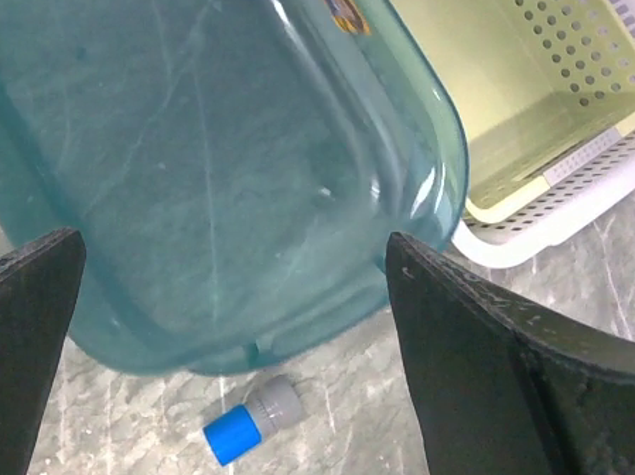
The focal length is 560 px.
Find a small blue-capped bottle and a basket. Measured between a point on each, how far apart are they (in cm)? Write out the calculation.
Small blue-capped bottle: pixel (273, 407), depth ≈ 36.0 cm
Basket: pixel (546, 75), depth ≈ 49.0 cm
Gap across the image ≈ 34.6 cm
Depth gap = 49.0 − 36.0 = 13.0 cm
Distance = √(gap across the image² + depth gap²) = √(34.6² + 13.0²) = 37.0 cm
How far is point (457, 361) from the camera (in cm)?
10.4
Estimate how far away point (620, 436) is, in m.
0.061
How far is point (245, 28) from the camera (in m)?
0.449
